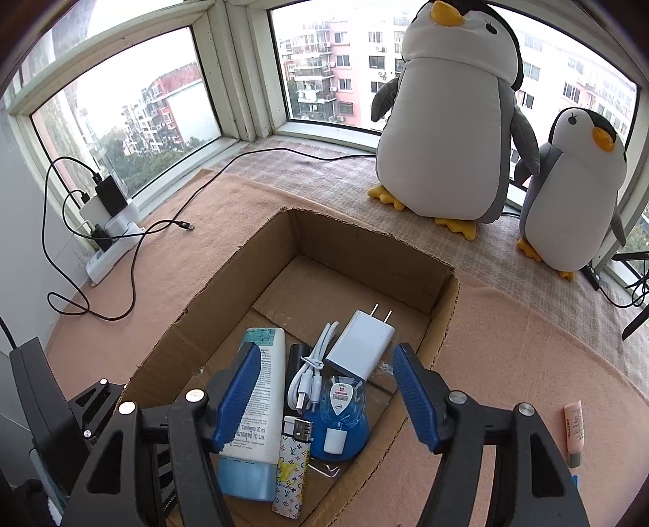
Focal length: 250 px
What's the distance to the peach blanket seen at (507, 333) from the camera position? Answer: 19.5 centimeters
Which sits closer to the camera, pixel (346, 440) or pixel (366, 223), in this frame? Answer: pixel (346, 440)
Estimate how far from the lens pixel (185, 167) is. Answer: 42.1 centimeters
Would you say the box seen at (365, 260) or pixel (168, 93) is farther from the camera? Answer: pixel (168, 93)
